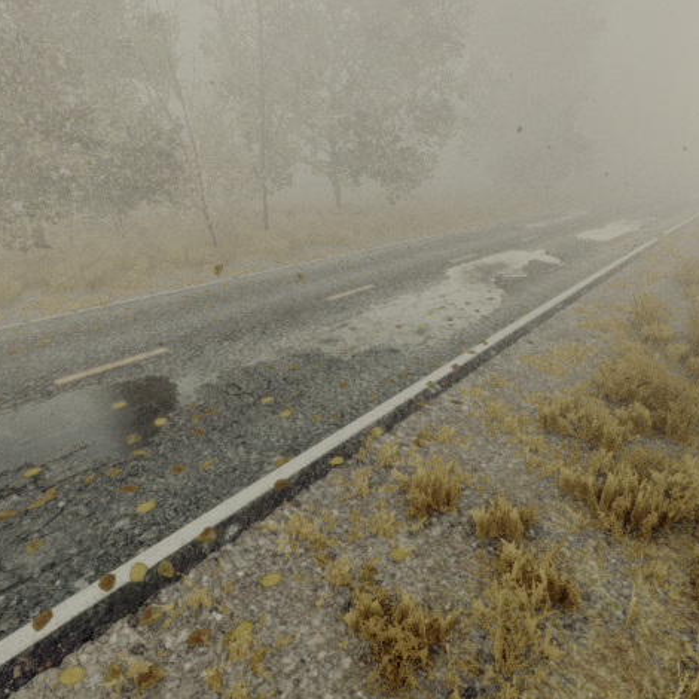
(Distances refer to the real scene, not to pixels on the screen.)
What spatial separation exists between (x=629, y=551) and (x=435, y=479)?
1.65m

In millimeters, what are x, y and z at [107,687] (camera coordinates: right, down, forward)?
(-1422, 2015, 3091)

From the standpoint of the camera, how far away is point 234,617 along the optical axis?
136 inches

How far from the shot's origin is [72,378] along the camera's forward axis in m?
6.69

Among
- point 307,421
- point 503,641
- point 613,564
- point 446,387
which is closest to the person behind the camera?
point 503,641

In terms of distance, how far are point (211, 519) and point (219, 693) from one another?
54.9 inches

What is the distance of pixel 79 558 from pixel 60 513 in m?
0.61

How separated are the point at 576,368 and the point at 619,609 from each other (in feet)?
14.5

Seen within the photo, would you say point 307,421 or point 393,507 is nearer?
point 393,507

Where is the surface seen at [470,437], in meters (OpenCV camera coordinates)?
(1.41, 1.00, 5.39)

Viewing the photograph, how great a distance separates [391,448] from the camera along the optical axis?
16.3 feet

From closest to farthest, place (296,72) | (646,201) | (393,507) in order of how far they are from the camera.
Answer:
(393,507), (296,72), (646,201)

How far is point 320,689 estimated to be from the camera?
3.02 meters

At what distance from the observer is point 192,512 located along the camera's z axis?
4308mm

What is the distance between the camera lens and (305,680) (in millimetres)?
3074

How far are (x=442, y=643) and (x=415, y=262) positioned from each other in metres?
11.2

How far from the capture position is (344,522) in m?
4.31

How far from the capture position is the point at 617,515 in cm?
395

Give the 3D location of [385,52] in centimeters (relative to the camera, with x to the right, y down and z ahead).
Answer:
(179, -1401, 2182)

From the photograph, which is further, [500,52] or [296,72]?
[500,52]
